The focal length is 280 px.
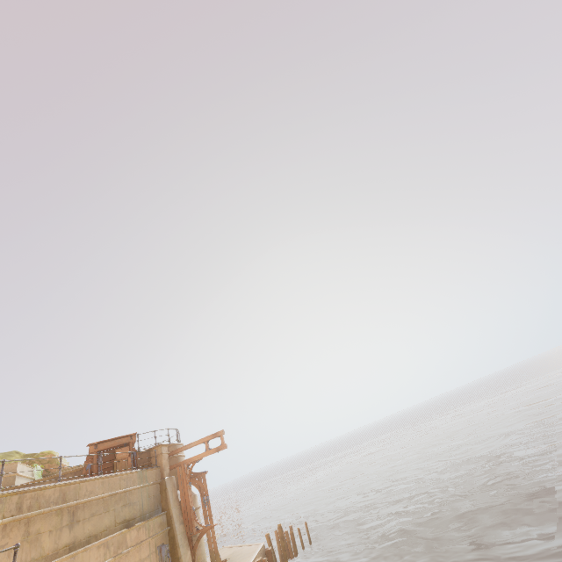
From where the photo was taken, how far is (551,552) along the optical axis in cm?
1106

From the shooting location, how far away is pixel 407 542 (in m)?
16.8

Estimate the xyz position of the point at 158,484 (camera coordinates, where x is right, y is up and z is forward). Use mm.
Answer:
(-6624, -10993, 15195)

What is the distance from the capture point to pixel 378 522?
21922mm

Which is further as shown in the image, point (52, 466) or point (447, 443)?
point (447, 443)

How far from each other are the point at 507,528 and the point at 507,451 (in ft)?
53.5

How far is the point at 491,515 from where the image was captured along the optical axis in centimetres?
1591

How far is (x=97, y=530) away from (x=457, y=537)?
1748cm

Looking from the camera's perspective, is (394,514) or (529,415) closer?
(394,514)

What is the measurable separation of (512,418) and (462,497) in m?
30.2

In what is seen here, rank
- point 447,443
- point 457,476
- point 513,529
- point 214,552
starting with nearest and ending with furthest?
point 513,529, point 214,552, point 457,476, point 447,443

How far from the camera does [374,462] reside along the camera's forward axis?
53.7 metres

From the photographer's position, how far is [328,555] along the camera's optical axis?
19.5 metres

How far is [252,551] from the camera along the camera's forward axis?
57.2ft

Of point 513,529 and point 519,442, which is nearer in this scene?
point 513,529

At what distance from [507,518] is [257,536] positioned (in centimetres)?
2967

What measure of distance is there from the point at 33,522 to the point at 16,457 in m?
14.6

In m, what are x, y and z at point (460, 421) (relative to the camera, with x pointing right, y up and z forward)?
(39.78, -31.03, 62.25)

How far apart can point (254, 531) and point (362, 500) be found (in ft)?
54.6

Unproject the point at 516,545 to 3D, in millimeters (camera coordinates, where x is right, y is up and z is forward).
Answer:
(10364, -11637, 12352)

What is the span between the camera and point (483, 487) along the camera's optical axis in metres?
20.2

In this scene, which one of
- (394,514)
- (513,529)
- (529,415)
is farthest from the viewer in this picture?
(529,415)

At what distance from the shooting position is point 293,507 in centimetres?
4159
